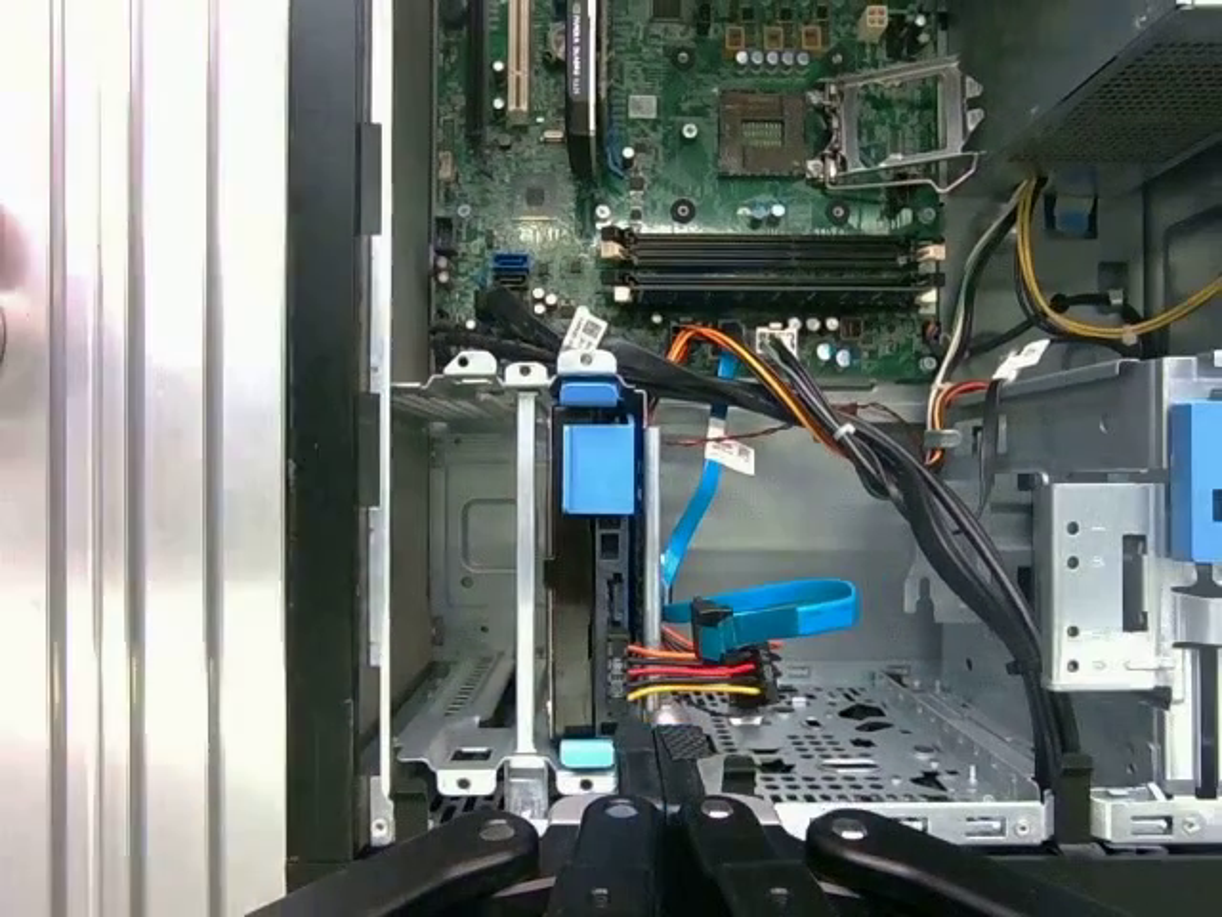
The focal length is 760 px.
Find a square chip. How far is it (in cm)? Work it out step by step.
Pixel: (760, 132)
Opposite edges: (720, 133), (804, 133)
Span in the image = 804 − 720 = 84 px
Actual span ≈ 4.1 cm
Distance = focal length × actual span / span in the image = 760 × 4.1 / 84 = 37.1 cm
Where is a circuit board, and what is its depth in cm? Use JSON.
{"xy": [697, 75], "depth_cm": 36.5}
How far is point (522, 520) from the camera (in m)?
0.23
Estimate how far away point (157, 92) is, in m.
0.38
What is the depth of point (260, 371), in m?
0.38
